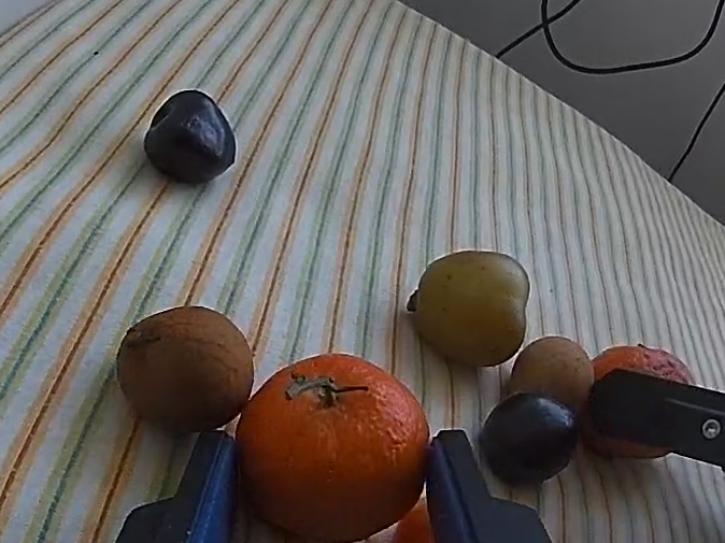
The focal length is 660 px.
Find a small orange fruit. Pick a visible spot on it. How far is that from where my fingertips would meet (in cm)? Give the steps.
Where the fingertips would meet: pixel (332, 450), depth: about 13.1 cm
Small orange fruit: pixel (331, 437), depth: about 11.0 cm
Forward = object depth - fingertip depth = 11.0 - 13.1 = -2.1 cm
Right of the fingertips: about 0.0 cm
Down from the fingertips: about -0.8 cm
Distance = sqrt(forward^2 + right^2 + down^2) = sqrt((-2.1)^2 + 0.0^2 + (-0.8)^2) = 2.2 cm
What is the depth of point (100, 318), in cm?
13.8
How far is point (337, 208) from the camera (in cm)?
20.5
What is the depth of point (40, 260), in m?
0.140
